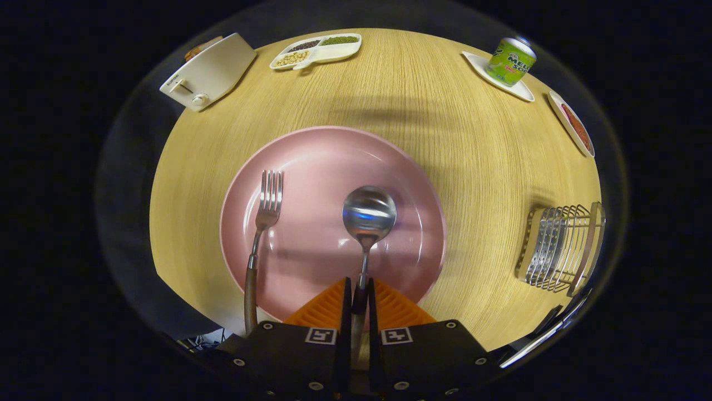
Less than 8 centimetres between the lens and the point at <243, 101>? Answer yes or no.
no

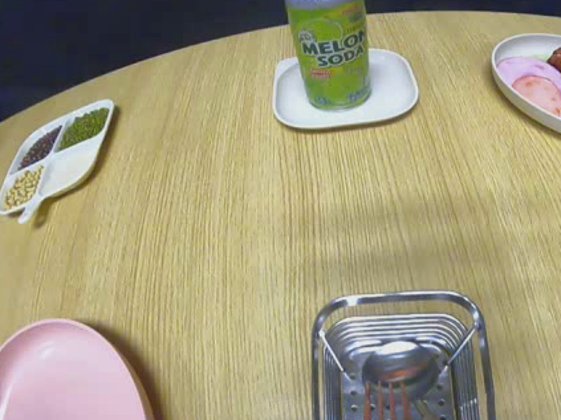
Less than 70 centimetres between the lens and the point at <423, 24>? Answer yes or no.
yes

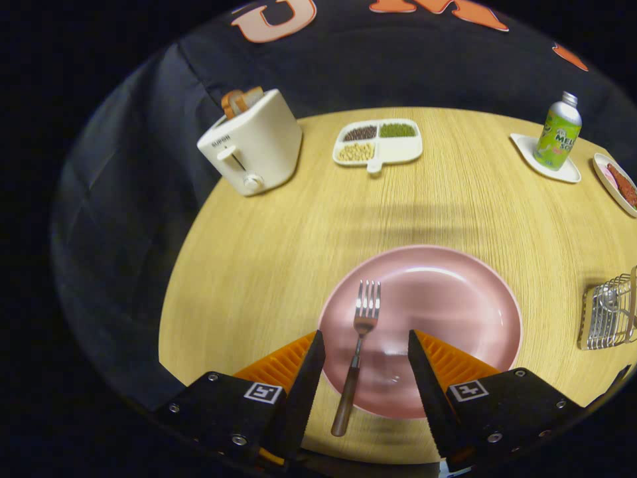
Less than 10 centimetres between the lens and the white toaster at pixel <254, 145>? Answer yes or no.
no

